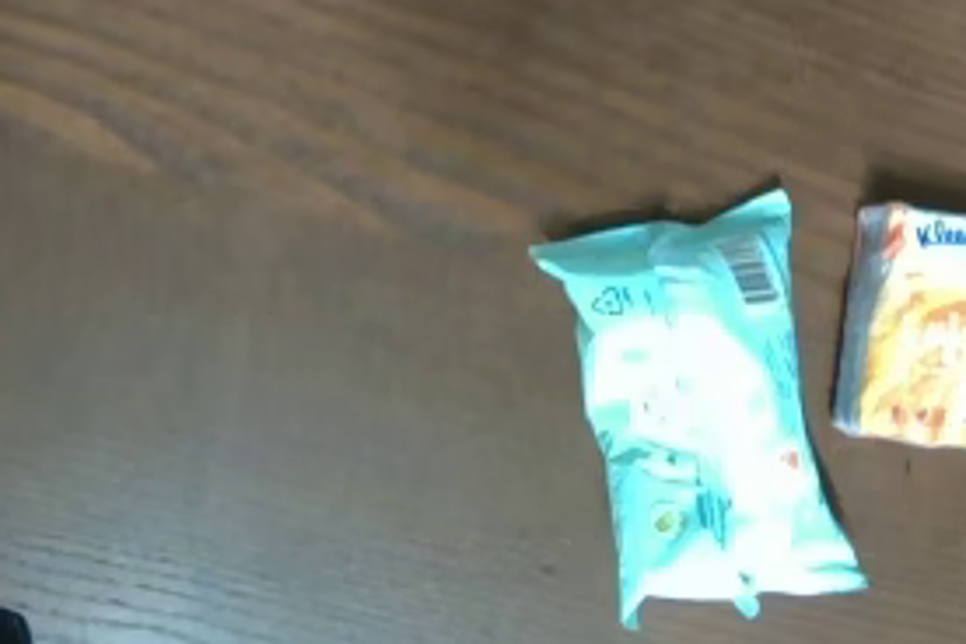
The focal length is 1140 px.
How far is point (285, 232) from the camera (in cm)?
34.9
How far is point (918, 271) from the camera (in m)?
0.349
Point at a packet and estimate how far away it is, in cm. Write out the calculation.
Pixel: (680, 288)
Endpoints: (660, 225), (750, 614)
Apparent span = sqrt((750 - 660)^2 + (614 - 225)^2) = 399 px
Actual span ≈ 12.0 cm
Distance from the camera = focal length * actual span / apparent span = 1140 * 12.0 / 399 = 34.3 cm
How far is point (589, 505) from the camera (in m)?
0.361
